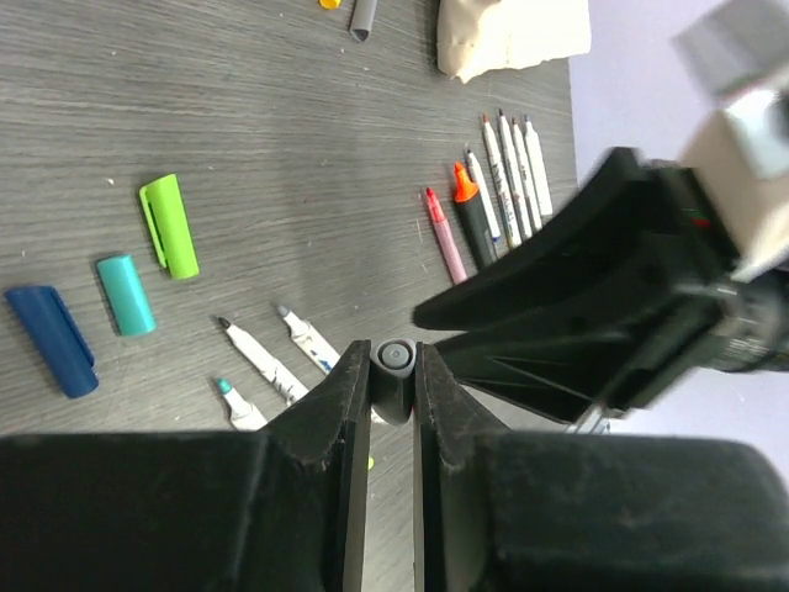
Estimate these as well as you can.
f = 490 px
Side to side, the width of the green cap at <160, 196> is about 1.5 cm.
